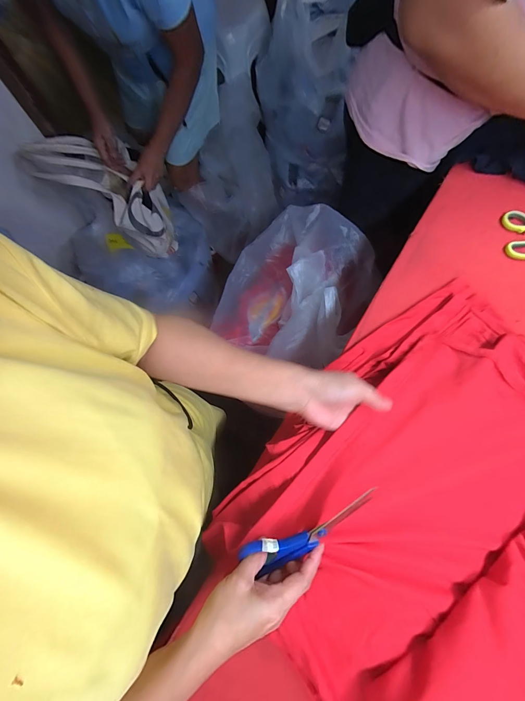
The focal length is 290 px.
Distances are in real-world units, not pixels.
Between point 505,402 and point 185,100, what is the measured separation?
1.036 m

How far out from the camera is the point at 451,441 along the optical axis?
1.203 feet

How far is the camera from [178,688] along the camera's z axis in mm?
256

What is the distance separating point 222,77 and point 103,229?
0.752 metres

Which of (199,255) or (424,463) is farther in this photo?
(199,255)

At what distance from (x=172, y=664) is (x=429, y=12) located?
736mm

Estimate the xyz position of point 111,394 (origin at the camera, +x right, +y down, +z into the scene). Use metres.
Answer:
(-0.119, 0.035, 0.229)

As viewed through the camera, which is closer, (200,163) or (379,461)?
(379,461)

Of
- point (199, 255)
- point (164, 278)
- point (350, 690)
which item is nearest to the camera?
point (350, 690)

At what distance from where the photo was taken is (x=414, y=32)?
0.363 meters

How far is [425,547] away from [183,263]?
1137 millimetres

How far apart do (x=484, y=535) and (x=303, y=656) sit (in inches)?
9.94

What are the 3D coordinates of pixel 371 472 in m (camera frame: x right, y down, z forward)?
(0.136, 0.153, 0.364)

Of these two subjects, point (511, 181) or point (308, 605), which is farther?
point (511, 181)

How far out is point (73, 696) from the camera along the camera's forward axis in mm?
172

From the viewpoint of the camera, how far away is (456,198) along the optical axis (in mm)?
534

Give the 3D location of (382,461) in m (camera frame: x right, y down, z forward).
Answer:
(0.150, 0.139, 0.365)

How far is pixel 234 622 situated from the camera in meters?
0.273

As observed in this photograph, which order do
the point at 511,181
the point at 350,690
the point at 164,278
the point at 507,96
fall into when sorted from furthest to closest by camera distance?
1. the point at 164,278
2. the point at 511,181
3. the point at 507,96
4. the point at 350,690

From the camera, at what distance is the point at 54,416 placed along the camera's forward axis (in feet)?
0.625

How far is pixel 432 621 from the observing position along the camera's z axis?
12.73 inches

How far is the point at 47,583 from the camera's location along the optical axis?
6.68 inches

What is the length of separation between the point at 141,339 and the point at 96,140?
2.972ft
